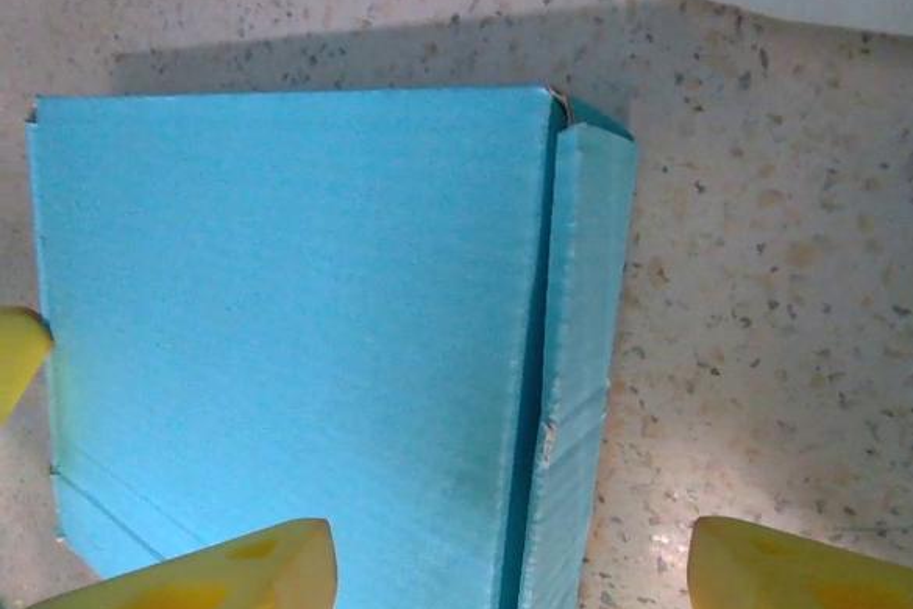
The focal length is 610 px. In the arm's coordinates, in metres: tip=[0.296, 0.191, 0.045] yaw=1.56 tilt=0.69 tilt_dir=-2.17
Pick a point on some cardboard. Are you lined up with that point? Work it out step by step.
Cardboard: pixel (331, 306)
Where the gripper would land if it went straight down: (539, 529)
Error right in the picture ~ -0.044 m
Error up in the picture ~ 0.036 m
Picture right, in the arm's axes = (cos(yaw), sin(yaw)) = (cos(1.56), sin(1.56)) = (0.011, 1.000)
Picture up, in the arm's axes = (-sin(yaw), cos(yaw)) = (-1.000, 0.011)
Move = error right * picture right + error up * picture up = -0.044 * (0.011, 1.000) + 0.036 * (-1.000, 0.011) = (-0.036, -0.044) m
New position = tip + move = (0.296, 0.191) + (-0.036, -0.044) = (0.260, 0.147) m
Length of the move = sqrt((-0.036)**2 + (-0.044)**2) = 0.057 m
Lined up (within 0.02 m)? 0.057 >= 0.02, so no
